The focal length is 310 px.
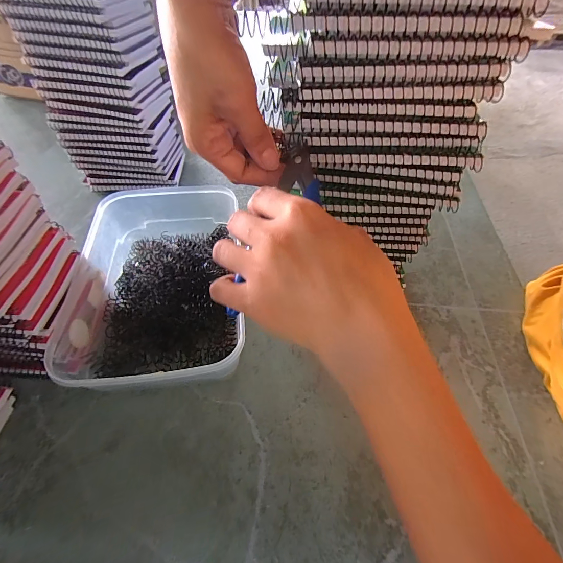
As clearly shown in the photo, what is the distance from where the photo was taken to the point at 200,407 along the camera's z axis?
293 millimetres

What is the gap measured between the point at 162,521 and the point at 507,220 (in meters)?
2.218

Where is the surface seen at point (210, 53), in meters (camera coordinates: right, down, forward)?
(-0.039, -0.126, 0.170)

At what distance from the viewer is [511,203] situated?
6.340ft

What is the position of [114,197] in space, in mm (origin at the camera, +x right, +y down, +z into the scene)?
(-196, -99, 362)

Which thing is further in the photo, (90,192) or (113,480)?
(90,192)

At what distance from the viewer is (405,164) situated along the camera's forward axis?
23.4 cm

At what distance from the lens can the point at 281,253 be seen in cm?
16.1

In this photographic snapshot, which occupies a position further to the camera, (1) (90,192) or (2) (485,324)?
(1) (90,192)

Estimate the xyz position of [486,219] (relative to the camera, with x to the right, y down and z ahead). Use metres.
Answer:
(0.296, -0.089, 0.447)

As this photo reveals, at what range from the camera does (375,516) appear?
0.795ft

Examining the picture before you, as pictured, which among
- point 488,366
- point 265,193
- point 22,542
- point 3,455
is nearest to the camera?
point 265,193

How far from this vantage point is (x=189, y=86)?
0.180 meters

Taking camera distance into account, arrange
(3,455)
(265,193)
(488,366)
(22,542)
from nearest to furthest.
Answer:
(265,193) → (22,542) → (3,455) → (488,366)

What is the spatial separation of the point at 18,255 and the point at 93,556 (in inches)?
9.36

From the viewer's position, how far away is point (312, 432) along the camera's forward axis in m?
0.277

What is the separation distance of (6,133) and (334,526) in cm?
84.6

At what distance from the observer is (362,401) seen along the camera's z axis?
0.497ft

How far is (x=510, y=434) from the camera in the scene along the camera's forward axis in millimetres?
277

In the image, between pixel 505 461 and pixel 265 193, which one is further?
pixel 505 461

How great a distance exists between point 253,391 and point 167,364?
0.287 feet

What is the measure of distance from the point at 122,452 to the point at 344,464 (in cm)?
19.3

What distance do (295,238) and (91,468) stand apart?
27.1 cm
